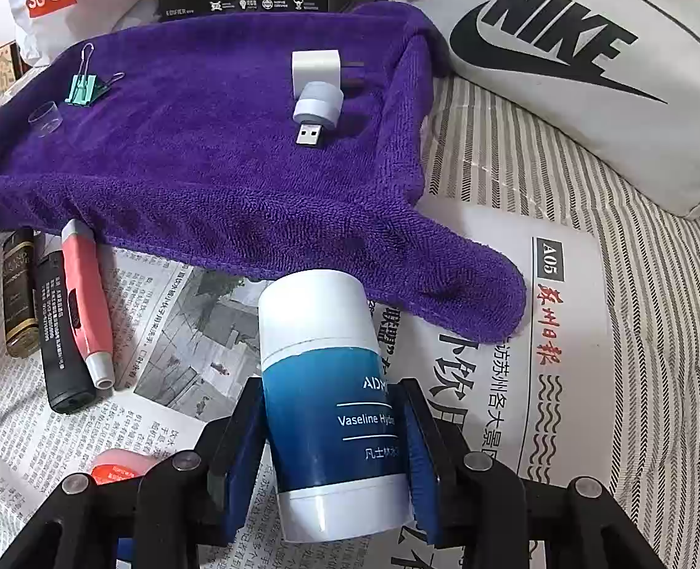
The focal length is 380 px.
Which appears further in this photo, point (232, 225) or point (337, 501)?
point (232, 225)

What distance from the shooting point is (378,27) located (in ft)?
0.739

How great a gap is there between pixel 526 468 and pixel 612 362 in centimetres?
6.4

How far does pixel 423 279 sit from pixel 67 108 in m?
0.322

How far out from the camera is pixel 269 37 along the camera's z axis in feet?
0.799

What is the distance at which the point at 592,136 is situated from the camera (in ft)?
0.642

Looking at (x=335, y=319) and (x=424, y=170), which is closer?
(x=335, y=319)

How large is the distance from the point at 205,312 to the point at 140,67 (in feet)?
0.867

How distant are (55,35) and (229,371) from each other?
1.558 ft

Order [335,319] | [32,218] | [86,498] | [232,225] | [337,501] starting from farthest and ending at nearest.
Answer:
[32,218] > [232,225] > [335,319] > [337,501] > [86,498]

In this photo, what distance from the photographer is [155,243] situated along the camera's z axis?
0.478ft

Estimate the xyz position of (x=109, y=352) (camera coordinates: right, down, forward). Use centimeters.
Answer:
(-9.0, 2.5, 12.0)

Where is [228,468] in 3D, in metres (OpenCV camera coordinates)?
(-0.025, 0.038, 0.069)

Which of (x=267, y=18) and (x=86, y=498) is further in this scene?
(x=267, y=18)

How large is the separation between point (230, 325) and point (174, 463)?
0.073 m

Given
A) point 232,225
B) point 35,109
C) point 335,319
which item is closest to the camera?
point 335,319

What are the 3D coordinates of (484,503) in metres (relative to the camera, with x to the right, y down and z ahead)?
(0.026, 0.042, 0.061)

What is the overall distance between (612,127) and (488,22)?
10.2cm

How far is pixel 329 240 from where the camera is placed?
12.3 cm

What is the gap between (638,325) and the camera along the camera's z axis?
14.2 cm

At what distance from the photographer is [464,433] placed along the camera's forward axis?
0.116 meters

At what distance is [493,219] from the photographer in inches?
6.40

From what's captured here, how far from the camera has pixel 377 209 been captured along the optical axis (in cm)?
11.5
